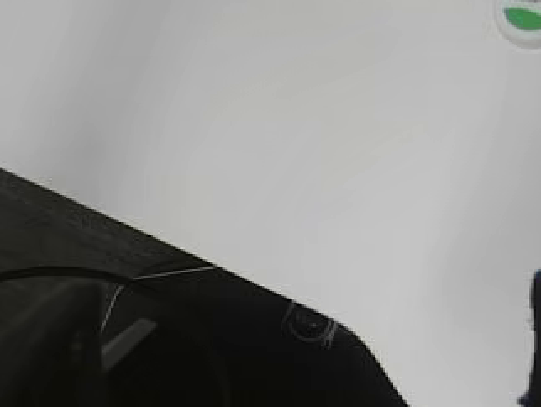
distance from camera to pixel (464, 52): 35.0 centimetres
pixel (173, 202) depth value: 39.5 centimetres
distance from camera to pixel (9, 216): 136.5 centimetres
